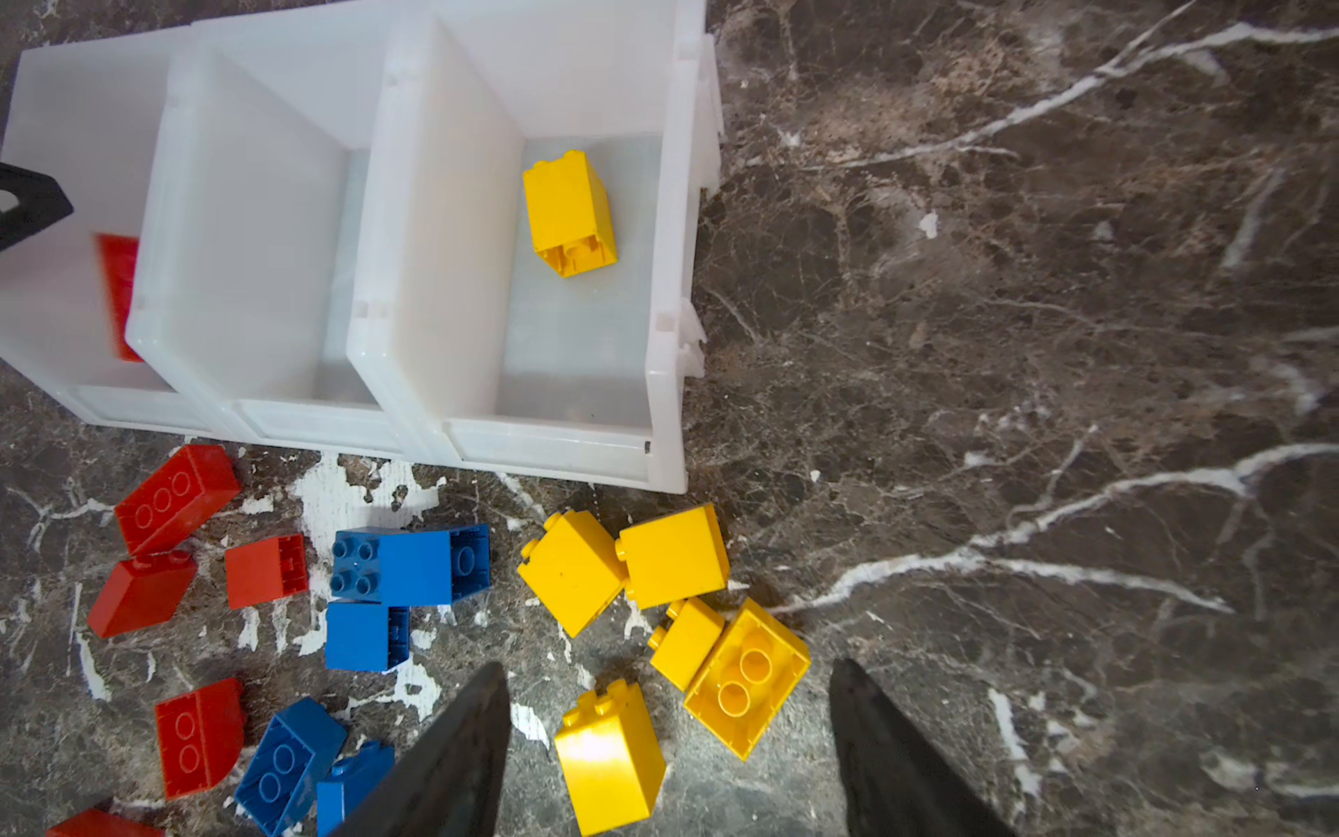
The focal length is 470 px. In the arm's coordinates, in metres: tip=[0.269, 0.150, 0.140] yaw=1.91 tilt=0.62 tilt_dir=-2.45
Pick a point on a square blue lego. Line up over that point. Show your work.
Square blue lego: at (365, 629)
Going straight down, the gripper lands at: (720, 581)
Offset right in the picture ~ -0.187 m
Offset up in the picture ~ -0.034 m
Picture right, in the arm's axes = (cos(yaw), sin(yaw)) = (cos(1.91), sin(1.91)) = (-0.333, 0.943)
Picture up, in the arm's axes = (-sin(yaw), cos(yaw)) = (-0.943, -0.333)
Move = offset right * picture right + offset up * picture up = -0.187 * (-0.333, 0.943) + (-0.034) * (-0.943, -0.333) = (0.094, -0.165) m
Target = tip + move = (0.269, 0.150) + (0.094, -0.165) = (0.363, -0.015) m
Length of the move = sqrt(0.094**2 + (-0.165)**2) = 0.190 m
Lined up before moving (within 0.02 m)? 0.190 >= 0.02, so no
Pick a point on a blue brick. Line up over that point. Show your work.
Blue brick: at (397, 568)
Going straight down, the gripper lands at: (720, 581)
Offset right in the picture ~ -0.154 m
Offset up in the picture ~ -0.001 m
Picture right, in the arm's axes = (cos(yaw), sin(yaw)) = (cos(1.91), sin(1.91)) = (-0.333, 0.943)
Picture up, in the arm's axes = (-sin(yaw), cos(yaw)) = (-0.943, -0.333)
Move = offset right * picture right + offset up * picture up = -0.154 * (-0.333, 0.943) + (-0.001) * (-0.943, -0.333) = (0.052, -0.145) m
Target = tip + move = (0.269, 0.150) + (0.052, -0.145) = (0.321, 0.005) m
Length of the move = sqrt(0.052**2 + (-0.145)**2) = 0.154 m
Lined up before moving (within 0.02 m)? 0.154 >= 0.02, so no
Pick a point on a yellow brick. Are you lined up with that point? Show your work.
Yellow brick: at (607, 745)
Going straight down, the gripper lands at: (720, 581)
Offset right in the picture ~ -0.048 m
Offset up in the picture ~ -0.065 m
Picture right, in the arm's axes = (cos(yaw), sin(yaw)) = (cos(1.91), sin(1.91)) = (-0.333, 0.943)
Picture up, in the arm's axes = (-sin(yaw), cos(yaw)) = (-0.943, -0.333)
Move = offset right * picture right + offset up * picture up = -0.048 * (-0.333, 0.943) + (-0.065) * (-0.943, -0.333) = (0.077, -0.024) m
Target = tip + move = (0.269, 0.150) + (0.077, -0.024) = (0.346, 0.126) m
Length of the move = sqrt(0.077**2 + (-0.024)**2) = 0.081 m
Lined up (within 0.02 m)? 0.081 >= 0.02, so no
